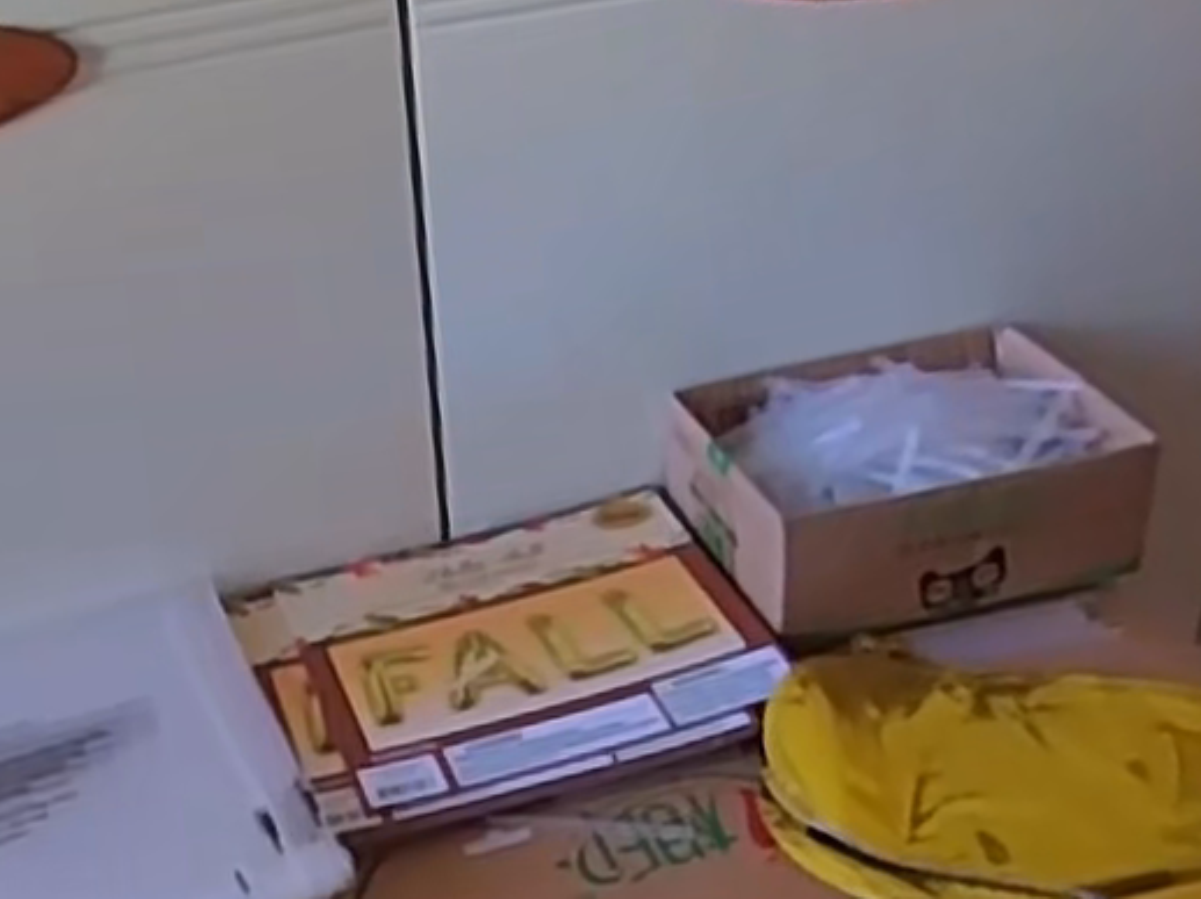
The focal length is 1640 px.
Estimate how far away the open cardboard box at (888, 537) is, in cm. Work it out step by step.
Opposite edges: (690, 524), (1153, 430)
Physical size ≈ 21.7 cm
Apparent size = √((1153 − 690)² + (524 − 430)²) = 472 px
Depth = focal length × physical size ÷ apparent size = 1640 × 21.7 ÷ 472 = 75.4 cm
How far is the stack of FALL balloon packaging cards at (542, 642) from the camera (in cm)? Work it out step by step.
Opposite edges: (281, 726), (748, 601)
Physical size ≈ 21.0 cm
Apparent size = √((748 − 281)² + (726 − 601)²) = 483 px
Depth = focal length × physical size ÷ apparent size = 1640 × 21.0 ÷ 483 = 71.3 cm
